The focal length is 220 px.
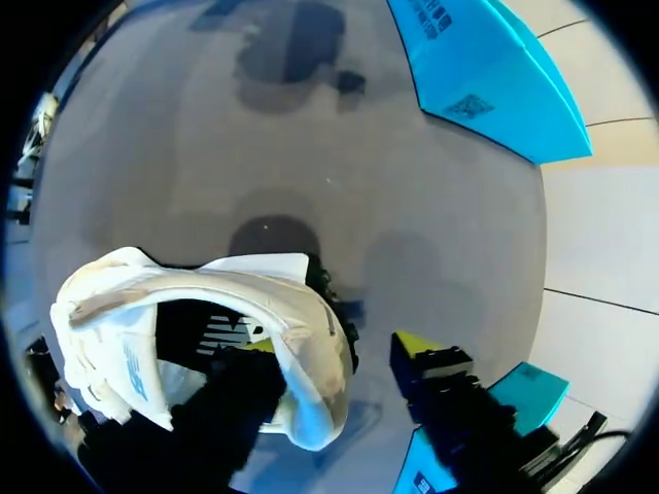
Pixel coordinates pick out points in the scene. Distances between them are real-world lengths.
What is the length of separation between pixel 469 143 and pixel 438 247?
142 mm

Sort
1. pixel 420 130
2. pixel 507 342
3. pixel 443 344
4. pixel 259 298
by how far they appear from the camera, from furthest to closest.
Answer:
1. pixel 507 342
2. pixel 443 344
3. pixel 420 130
4. pixel 259 298

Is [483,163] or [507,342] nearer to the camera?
[483,163]

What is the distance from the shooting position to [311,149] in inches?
6.31

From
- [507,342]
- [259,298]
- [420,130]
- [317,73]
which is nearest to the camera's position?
[259,298]

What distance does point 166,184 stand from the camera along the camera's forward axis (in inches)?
5.01

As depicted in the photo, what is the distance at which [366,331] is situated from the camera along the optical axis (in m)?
0.18

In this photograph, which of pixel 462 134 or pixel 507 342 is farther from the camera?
pixel 507 342

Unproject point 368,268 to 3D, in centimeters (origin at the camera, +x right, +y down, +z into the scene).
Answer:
(2.0, 1.2, 18.1)

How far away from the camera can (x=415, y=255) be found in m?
0.19

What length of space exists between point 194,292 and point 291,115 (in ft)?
0.51

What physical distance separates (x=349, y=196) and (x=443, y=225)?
0.10 meters

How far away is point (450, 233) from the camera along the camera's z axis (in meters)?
0.20

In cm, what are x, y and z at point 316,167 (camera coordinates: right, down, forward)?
(-2.2, -6.8, 16.3)

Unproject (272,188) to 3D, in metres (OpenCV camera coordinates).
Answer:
(-0.054, -0.049, 0.155)

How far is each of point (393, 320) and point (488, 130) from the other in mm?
257

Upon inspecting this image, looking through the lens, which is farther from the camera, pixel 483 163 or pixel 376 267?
pixel 483 163

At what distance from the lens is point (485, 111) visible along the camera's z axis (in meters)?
0.16

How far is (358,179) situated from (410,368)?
0.482ft

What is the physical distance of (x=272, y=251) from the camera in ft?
0.52

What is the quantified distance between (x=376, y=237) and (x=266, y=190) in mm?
97

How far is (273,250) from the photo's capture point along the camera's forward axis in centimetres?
15.8

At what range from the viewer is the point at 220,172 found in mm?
141
